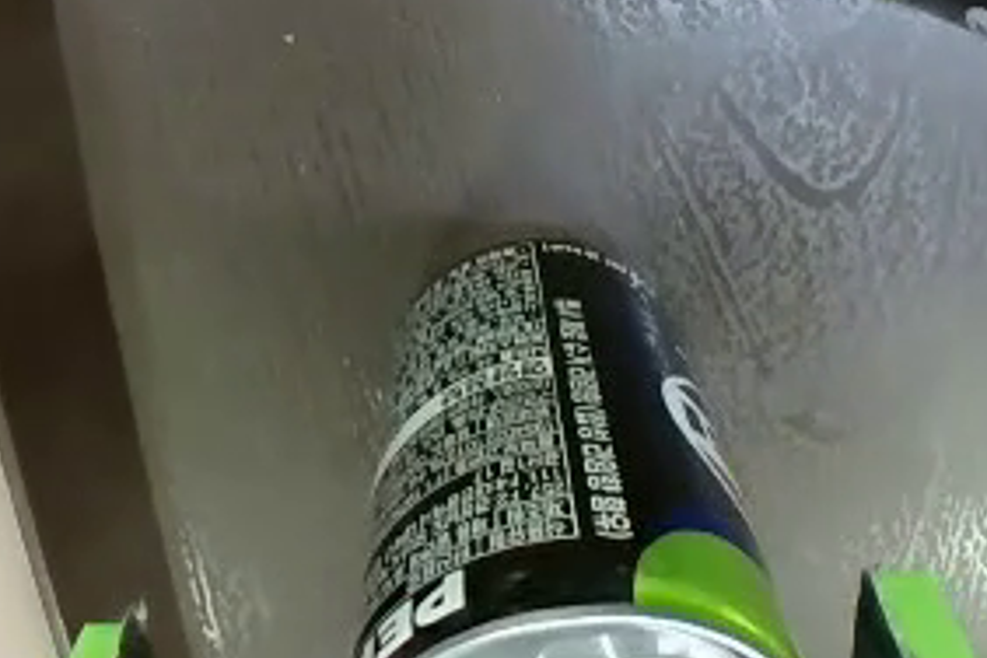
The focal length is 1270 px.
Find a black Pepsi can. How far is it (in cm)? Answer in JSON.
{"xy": [551, 610], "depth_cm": 11.7}
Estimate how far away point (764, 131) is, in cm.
22.3
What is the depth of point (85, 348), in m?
0.228
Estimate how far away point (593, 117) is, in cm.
22.2
